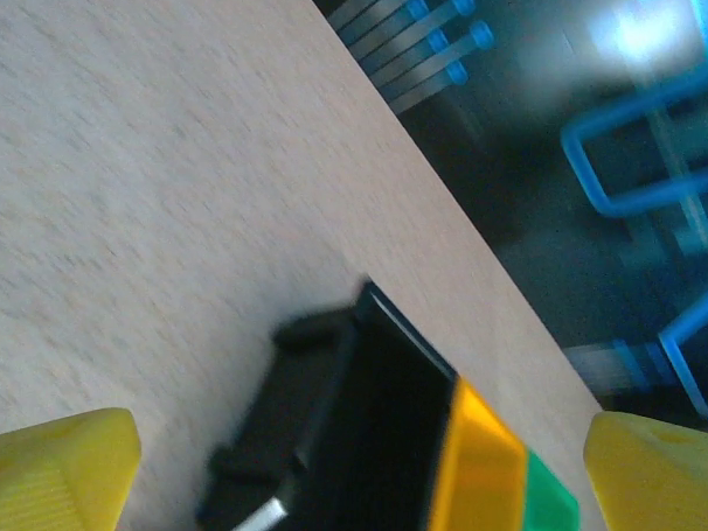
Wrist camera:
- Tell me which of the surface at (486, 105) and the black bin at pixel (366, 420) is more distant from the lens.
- Farther: the surface at (486, 105)
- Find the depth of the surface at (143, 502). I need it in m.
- Somewhere near 0.237 meters.
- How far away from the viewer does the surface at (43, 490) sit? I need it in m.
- Roughly 0.067 meters.
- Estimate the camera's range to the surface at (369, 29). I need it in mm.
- The surface at (369, 29) sits about 469 millimeters away.
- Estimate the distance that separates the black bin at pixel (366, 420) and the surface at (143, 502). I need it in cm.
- 17.4 centimeters or so.
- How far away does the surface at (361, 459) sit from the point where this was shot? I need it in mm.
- Its depth is about 339 millimeters.
